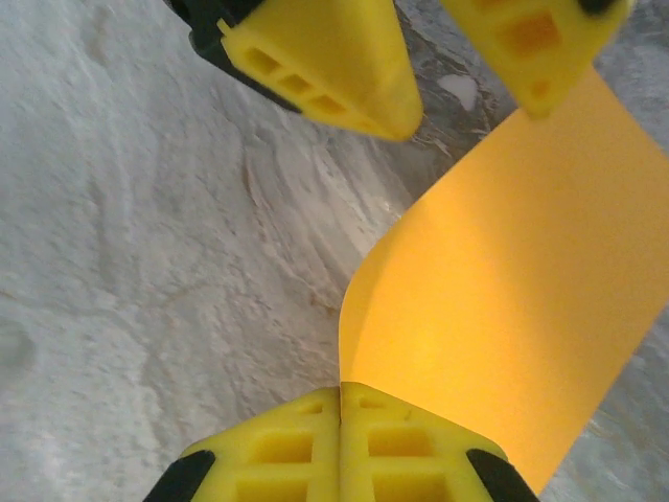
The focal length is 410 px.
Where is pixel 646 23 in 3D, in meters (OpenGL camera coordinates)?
(0.179, 0.131, -0.234)

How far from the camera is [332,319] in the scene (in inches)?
5.87

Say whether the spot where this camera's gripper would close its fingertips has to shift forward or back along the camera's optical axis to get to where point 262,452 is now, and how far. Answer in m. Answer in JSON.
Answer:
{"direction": "back", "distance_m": 0.022}

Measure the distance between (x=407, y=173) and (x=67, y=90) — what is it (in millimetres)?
148

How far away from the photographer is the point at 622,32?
22.9cm

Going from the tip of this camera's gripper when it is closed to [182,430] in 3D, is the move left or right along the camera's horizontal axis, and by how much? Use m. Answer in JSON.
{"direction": "left", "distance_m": 0.050}

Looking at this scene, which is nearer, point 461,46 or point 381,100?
point 381,100

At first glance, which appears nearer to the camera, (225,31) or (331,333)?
(225,31)

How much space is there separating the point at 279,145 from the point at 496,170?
9.4 centimetres

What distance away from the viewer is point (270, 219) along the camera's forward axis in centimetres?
16.1

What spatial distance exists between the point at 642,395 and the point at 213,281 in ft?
0.546

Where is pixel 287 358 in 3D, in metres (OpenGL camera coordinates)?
(-0.017, -0.037, -0.142)

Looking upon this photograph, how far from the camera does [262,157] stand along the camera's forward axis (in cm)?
17.0

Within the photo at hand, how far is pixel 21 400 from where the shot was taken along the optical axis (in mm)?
128

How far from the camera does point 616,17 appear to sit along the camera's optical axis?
6.5 centimetres

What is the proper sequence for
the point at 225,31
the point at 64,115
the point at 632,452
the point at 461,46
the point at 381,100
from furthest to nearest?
the point at 461,46 > the point at 64,115 > the point at 632,452 > the point at 381,100 > the point at 225,31

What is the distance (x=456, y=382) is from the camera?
0.484ft

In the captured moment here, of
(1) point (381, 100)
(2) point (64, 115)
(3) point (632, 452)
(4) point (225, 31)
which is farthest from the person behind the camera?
(2) point (64, 115)

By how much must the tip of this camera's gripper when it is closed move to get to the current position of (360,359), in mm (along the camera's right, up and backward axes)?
(8, -3, -53)

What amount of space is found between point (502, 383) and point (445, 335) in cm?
2.6

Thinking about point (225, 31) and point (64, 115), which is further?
point (64, 115)

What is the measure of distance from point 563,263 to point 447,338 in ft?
0.196

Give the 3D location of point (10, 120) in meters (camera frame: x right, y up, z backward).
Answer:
(-0.131, 0.052, -0.162)

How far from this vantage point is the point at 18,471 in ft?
0.396

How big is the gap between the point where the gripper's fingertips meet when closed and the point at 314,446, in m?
0.027

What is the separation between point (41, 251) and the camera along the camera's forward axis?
14.5cm

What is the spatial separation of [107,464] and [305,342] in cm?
7.1
